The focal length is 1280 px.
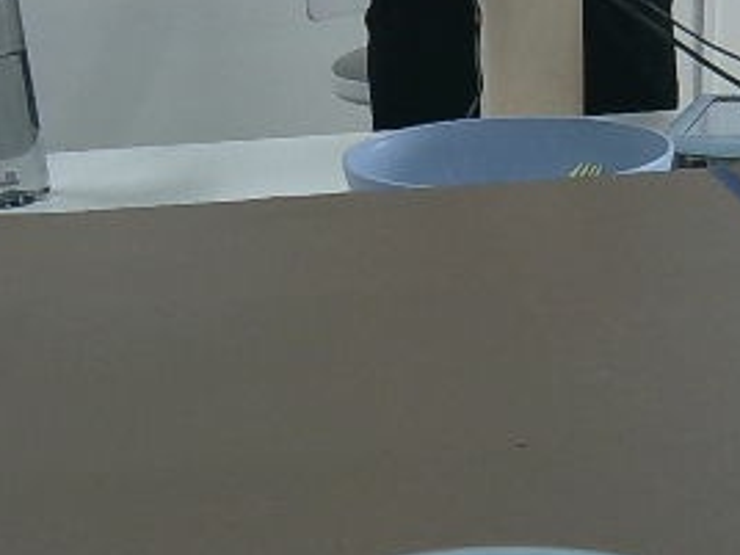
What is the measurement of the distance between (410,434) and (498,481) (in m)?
0.042

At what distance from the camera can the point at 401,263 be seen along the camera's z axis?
1.812ft

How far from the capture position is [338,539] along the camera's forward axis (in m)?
0.329

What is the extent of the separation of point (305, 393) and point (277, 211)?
23.3 cm

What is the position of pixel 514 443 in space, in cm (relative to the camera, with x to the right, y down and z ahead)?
(4.3, 4.9, 37.5)

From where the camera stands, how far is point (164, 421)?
40.9cm

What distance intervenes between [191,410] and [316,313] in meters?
0.093

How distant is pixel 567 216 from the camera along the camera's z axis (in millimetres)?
605

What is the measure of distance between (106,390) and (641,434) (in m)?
0.181

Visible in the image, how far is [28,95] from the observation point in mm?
1128

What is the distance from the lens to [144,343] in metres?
0.480

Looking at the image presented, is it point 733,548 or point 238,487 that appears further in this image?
point 238,487

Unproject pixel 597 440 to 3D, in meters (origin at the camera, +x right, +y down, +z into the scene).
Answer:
(0.067, 0.048, 0.373)

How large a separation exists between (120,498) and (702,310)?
22.8cm

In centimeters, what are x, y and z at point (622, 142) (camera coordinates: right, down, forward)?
(16.0, -8.5, 81.8)

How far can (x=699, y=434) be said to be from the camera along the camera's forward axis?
1.220 ft

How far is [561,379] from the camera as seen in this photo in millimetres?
418

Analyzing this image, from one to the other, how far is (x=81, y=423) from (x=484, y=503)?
142mm

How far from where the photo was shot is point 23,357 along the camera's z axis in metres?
0.473
